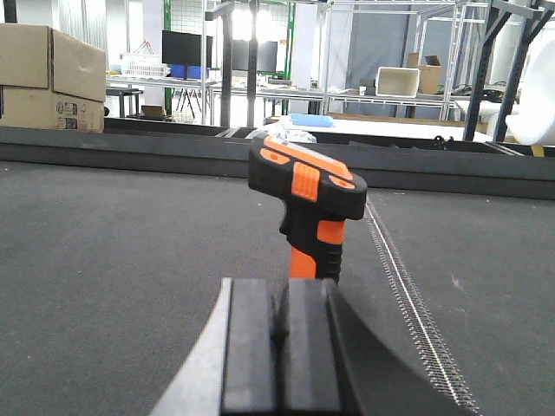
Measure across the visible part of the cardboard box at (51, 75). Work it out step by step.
Physical span: about 21.2 cm
Opposite edges: (49, 128), (54, 30)
Apparent span = sqrt((54 - 49)^2 + (128 - 30)^2) = 98 px
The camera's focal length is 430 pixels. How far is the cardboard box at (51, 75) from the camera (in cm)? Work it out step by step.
Depth = focal length * physical span / apparent span = 430 * 21.2 / 98 = 93.0 cm
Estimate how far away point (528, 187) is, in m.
0.914
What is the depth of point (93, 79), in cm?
113.4
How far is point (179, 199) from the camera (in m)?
0.782
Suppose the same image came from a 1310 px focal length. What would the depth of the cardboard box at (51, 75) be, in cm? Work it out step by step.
Depth = focal length * physical span / apparent span = 1310 * 21.2 / 98 = 283.4 cm
